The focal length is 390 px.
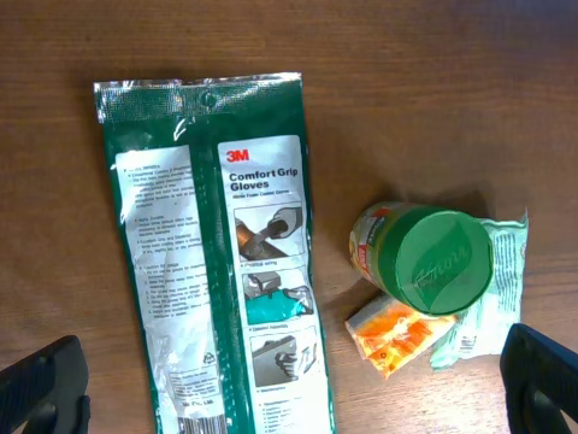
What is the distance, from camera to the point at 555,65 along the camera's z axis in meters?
0.331

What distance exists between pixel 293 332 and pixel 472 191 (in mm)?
188

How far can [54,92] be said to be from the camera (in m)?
0.263

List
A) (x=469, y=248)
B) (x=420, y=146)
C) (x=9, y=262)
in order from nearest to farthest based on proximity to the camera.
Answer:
(x=469, y=248) < (x=9, y=262) < (x=420, y=146)

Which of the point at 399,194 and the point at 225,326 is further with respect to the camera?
the point at 399,194

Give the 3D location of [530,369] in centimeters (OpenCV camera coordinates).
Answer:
(4.9, 3.1, 7.9)

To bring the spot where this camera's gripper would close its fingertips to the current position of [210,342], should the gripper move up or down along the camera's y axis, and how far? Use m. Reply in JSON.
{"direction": "down", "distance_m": 0.057}

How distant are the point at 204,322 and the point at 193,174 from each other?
0.346 ft

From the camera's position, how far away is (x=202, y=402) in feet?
0.931

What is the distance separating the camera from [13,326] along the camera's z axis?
0.271 meters

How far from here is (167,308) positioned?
27.3cm

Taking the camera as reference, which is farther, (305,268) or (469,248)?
(305,268)

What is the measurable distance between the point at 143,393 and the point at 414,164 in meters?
0.275

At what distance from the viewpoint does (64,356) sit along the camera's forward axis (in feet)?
0.280

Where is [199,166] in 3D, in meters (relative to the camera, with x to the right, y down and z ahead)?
(-0.062, -0.035, 0.270)

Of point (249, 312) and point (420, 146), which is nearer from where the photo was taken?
point (249, 312)

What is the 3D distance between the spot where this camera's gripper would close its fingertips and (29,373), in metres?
0.053

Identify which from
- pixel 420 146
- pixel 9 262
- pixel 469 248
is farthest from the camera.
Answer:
pixel 420 146

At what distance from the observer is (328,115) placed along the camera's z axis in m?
0.299

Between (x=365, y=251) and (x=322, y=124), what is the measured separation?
0.101 metres

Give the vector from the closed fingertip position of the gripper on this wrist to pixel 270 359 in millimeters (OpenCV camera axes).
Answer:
(-12, 72, 195)

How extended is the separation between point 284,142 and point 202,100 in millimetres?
64

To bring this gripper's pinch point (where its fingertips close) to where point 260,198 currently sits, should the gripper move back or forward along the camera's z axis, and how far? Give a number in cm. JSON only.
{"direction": "forward", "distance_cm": 18.5}

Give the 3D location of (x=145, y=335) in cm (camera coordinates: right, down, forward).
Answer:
(-10.3, 8.5, 27.8)

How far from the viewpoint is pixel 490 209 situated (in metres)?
0.332

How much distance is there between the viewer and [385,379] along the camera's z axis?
0.328 m
